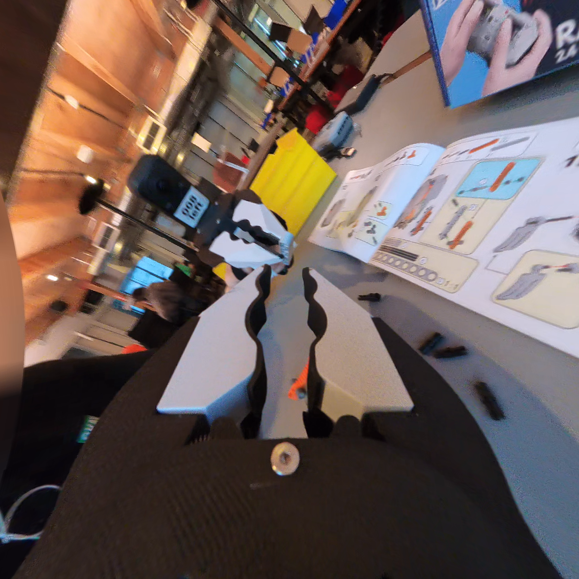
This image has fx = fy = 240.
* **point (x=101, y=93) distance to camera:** 4.06 m.
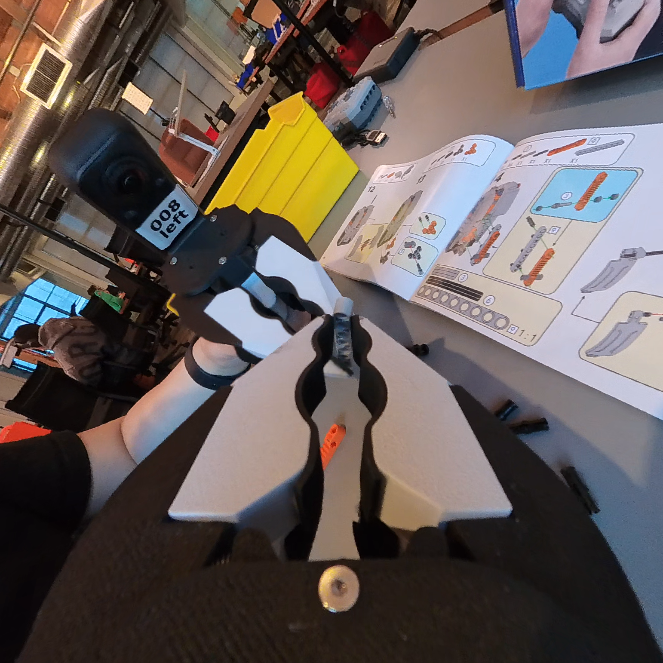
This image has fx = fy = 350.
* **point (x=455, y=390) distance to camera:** 0.09 m.
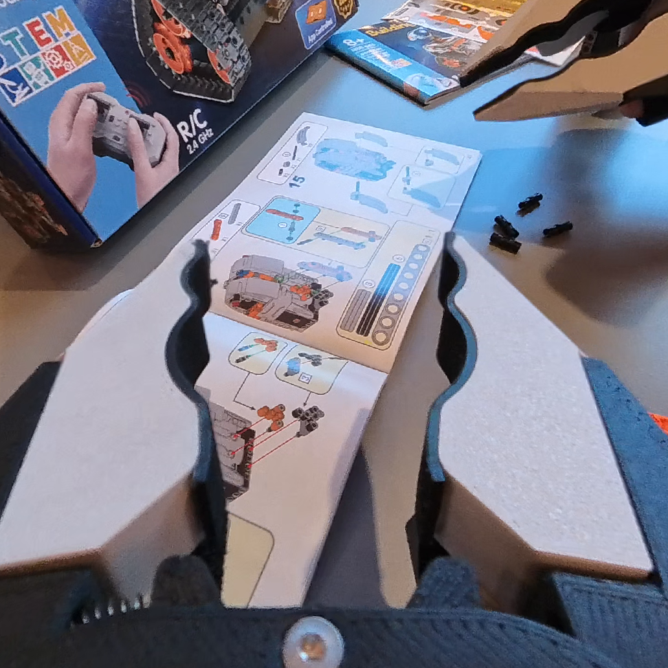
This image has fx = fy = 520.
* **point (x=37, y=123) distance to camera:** 0.21 m.
